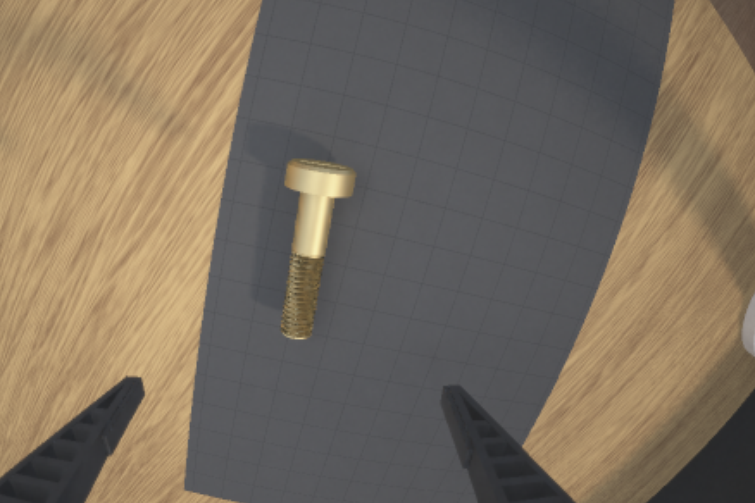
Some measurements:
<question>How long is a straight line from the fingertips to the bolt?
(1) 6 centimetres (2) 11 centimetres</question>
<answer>2</answer>
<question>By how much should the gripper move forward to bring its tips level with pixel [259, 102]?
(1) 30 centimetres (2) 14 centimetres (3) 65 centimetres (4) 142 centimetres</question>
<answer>2</answer>
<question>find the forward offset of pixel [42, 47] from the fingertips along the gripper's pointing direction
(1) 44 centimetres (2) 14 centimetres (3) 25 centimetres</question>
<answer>2</answer>
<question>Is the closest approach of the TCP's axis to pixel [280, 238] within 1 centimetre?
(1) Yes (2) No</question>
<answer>2</answer>
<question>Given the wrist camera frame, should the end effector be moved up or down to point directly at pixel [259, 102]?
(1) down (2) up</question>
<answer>2</answer>
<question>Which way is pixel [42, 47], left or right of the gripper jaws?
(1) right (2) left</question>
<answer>2</answer>
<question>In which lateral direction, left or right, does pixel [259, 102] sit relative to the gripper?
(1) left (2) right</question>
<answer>1</answer>
